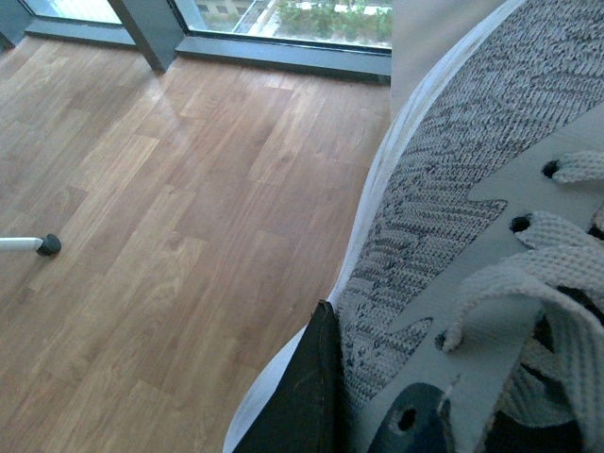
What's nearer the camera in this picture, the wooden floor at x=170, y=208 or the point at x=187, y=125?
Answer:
Should be the wooden floor at x=170, y=208.
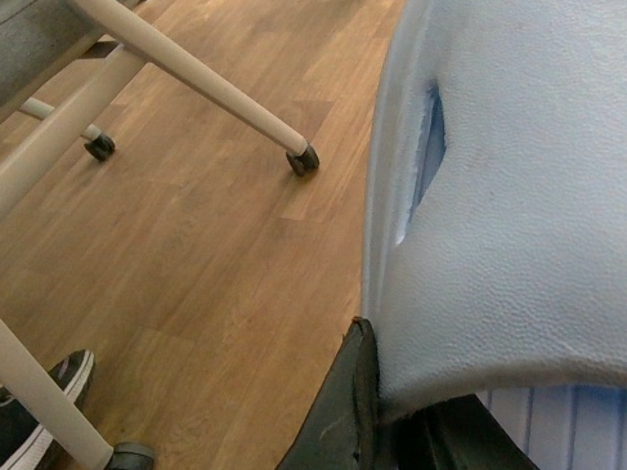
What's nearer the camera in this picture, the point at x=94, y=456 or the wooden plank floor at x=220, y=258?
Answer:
Should be the point at x=94, y=456.
